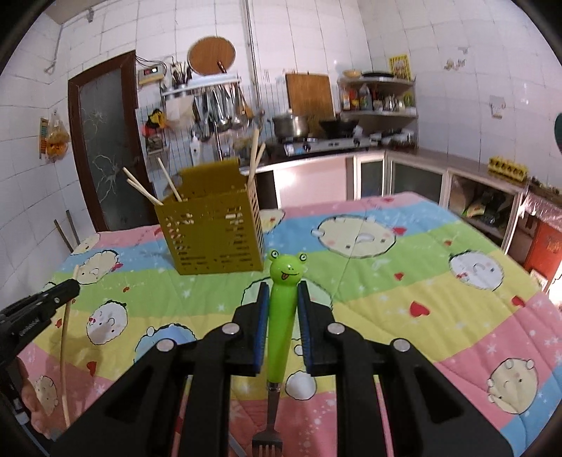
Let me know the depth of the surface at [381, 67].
Maybe 63.3 inches.
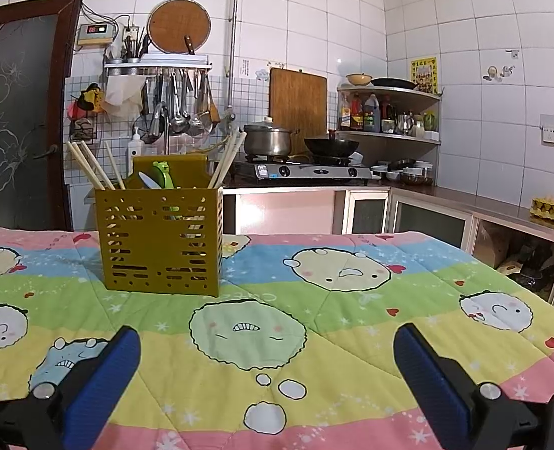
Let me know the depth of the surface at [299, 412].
Maybe 7.4 inches.
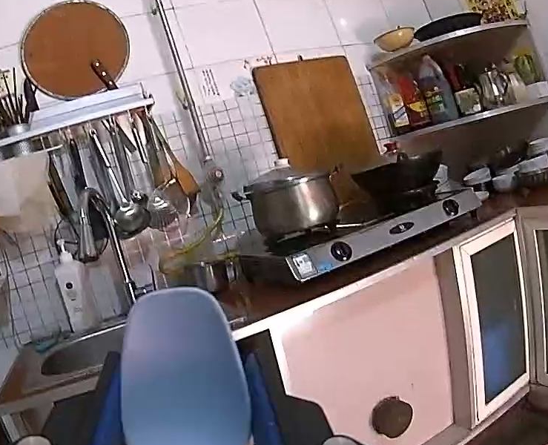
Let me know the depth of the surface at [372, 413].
Maybe 45.7 inches.
